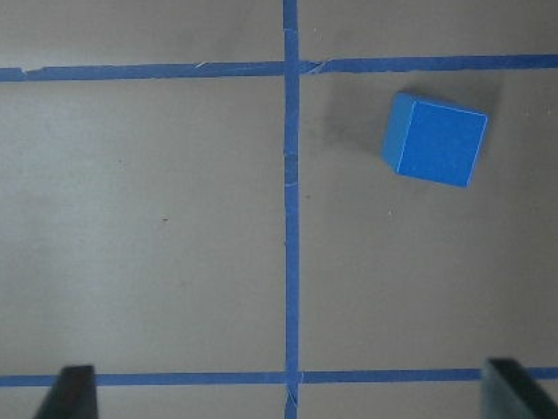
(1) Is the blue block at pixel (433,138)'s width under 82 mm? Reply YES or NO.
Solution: YES.
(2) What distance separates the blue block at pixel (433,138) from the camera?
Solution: About 15.7 in.
